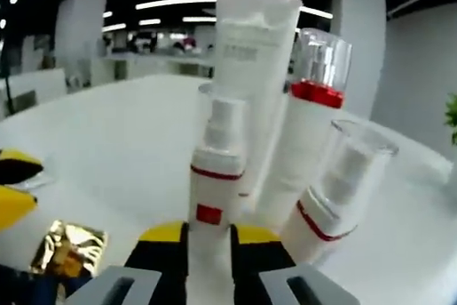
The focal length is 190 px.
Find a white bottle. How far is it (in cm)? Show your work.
Position in the image: (218, 158)
Edges: (192, 162), (244, 167)
Size in the image = √((244 - 192)² + (167 - 162)²) = 52 px
Real size ≈ 2.6 cm
Distance = focal length × real size / size in the image = 190 × 2.6 / 52 = 9.5 cm
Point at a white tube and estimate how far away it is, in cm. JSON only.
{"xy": [256, 23], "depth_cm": 10.4}
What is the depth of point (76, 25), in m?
2.558
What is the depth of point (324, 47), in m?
0.098
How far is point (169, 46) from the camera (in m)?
3.589
